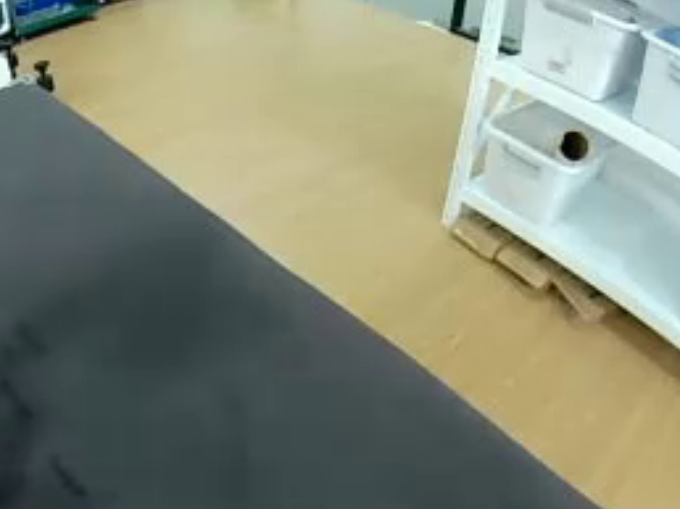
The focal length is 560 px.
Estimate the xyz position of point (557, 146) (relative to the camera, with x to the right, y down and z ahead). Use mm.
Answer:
(570, -304, 1391)

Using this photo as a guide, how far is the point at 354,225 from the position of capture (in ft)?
5.43

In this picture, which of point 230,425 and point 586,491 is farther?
point 586,491

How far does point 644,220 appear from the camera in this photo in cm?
154.1

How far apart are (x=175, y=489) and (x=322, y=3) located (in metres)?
3.61

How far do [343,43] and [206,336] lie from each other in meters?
2.75

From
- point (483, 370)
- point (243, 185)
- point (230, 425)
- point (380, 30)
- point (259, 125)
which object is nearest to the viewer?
point (230, 425)

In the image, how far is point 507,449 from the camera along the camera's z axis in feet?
1.04

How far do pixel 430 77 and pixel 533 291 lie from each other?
144.4 cm

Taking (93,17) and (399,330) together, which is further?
(93,17)

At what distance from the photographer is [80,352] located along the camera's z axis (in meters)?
0.35

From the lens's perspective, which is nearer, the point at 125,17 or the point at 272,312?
the point at 272,312

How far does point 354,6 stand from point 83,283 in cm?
344.0

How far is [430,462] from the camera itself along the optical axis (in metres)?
0.31

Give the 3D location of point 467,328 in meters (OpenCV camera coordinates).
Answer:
(0.321, 0.180, 1.371)

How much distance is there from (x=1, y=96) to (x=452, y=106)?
1.96m

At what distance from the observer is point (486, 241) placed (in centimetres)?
160.1

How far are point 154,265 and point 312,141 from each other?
5.435 feet

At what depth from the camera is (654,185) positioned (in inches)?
62.04

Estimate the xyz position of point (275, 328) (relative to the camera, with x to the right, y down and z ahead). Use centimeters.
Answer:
(-4.4, 5.0, 38.0)

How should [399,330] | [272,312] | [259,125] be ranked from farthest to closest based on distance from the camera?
[259,125] → [399,330] → [272,312]

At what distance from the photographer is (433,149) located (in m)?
2.05

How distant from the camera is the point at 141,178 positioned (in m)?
0.52
